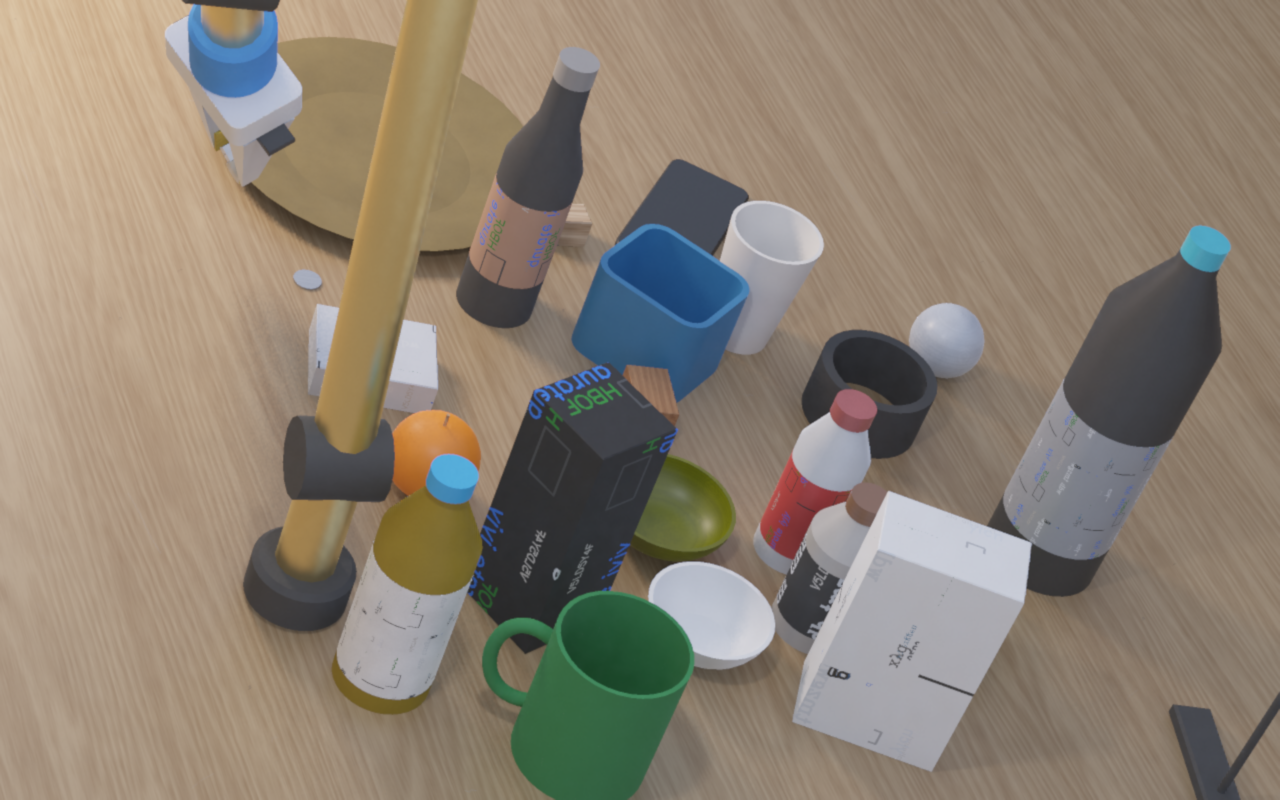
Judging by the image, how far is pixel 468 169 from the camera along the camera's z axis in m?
2.374

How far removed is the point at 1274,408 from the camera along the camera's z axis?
2472 millimetres

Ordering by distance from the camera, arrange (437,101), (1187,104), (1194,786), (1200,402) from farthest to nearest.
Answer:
(1187,104), (1200,402), (1194,786), (437,101)

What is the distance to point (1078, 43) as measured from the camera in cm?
281.6

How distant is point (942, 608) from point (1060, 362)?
534mm

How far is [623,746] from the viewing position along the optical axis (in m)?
1.878

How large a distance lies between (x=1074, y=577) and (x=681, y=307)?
363 mm

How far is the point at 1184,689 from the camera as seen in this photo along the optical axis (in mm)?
2176

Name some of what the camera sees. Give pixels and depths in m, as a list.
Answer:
- mug (583, 716): 1.863 m
- ball (948, 339): 2.324 m

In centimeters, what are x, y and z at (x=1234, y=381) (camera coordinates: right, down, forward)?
(49.4, -1.5, 248.3)

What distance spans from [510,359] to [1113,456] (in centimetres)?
45.0

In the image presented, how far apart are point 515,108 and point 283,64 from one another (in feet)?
1.480

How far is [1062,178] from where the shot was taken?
2.634m

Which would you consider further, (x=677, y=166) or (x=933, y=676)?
(x=677, y=166)

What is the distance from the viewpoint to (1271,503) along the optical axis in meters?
2.374

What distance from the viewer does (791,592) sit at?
206.9 centimetres

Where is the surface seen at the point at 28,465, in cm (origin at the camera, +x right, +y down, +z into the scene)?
(-40.7, 4.4, 199.1)

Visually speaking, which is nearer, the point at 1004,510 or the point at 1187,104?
the point at 1004,510
